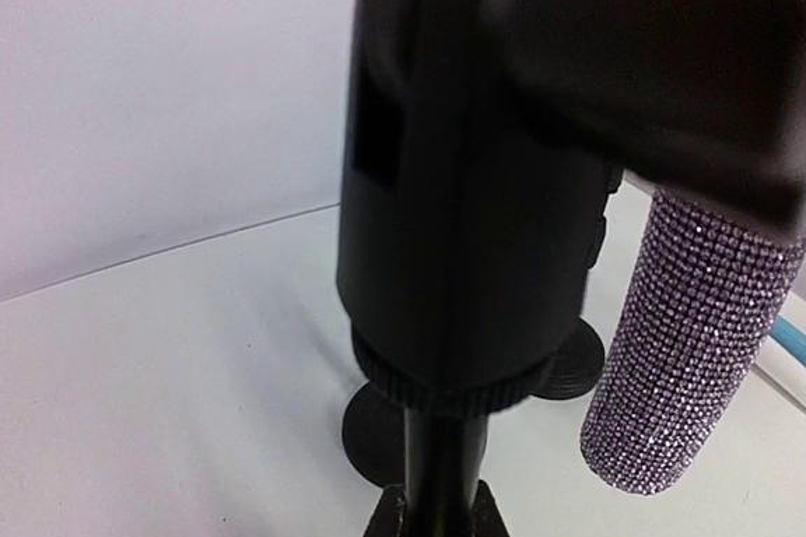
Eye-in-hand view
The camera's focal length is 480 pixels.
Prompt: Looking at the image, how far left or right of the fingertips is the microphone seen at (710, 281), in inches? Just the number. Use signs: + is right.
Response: +2.2

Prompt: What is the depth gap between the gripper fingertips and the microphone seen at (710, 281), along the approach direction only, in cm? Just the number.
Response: 1.3

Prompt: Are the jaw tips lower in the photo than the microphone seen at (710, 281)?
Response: yes

